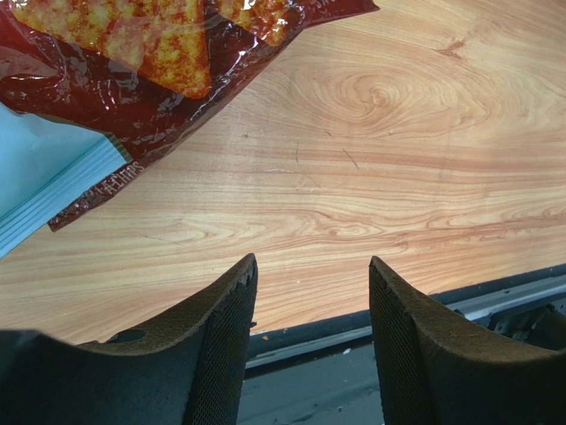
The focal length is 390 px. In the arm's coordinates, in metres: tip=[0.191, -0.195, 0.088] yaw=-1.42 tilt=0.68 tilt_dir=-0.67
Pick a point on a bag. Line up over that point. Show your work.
Bag: at (128, 66)
Where the gripper would land: (237, 193)
Offset right in the picture ~ -0.049 m
Offset up in the picture ~ 0.071 m
Picture right, in the arm's axes = (cos(yaw), sin(yaw)) = (cos(-1.42), sin(-1.42)) = (0.150, -0.989)
Picture up, in the arm's axes = (-sin(yaw), cos(yaw)) = (0.989, 0.150)
Move = offset right * picture right + offset up * picture up = -0.049 * (0.150, -0.989) + 0.071 * (0.989, 0.150) = (0.063, 0.059) m
New position = tip + move = (0.191, -0.195) + (0.063, 0.059) = (0.254, -0.136) m
Length of the move = sqrt(0.063**2 + 0.059**2) = 0.086 m
Already lined up (within 0.02 m)? 0.086 >= 0.02, so no
